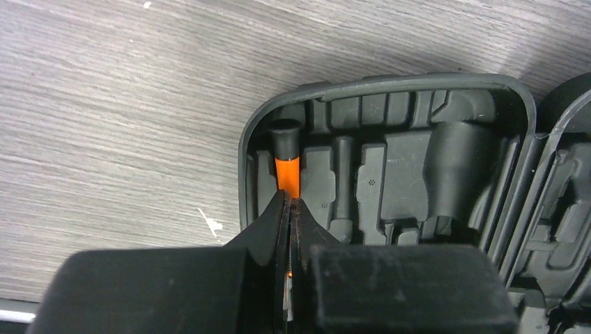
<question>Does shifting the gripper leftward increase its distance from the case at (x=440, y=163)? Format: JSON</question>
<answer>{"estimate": true}</answer>
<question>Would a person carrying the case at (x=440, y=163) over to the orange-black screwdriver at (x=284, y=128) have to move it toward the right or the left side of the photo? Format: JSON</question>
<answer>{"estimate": "left"}</answer>
